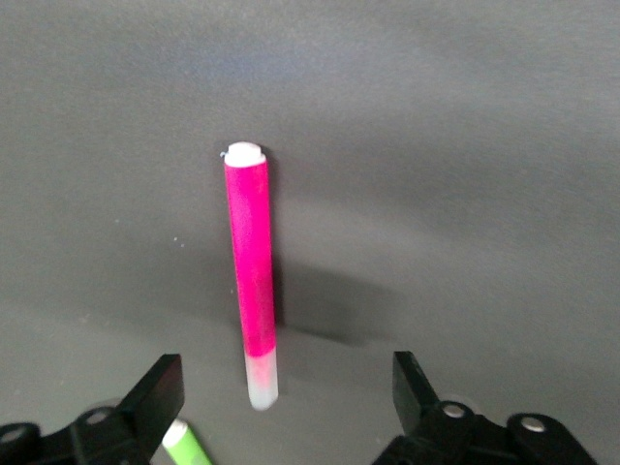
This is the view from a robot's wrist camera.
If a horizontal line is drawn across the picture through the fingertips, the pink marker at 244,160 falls above it.
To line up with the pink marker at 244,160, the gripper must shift left.
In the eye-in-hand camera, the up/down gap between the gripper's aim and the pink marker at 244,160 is 4 inches up.
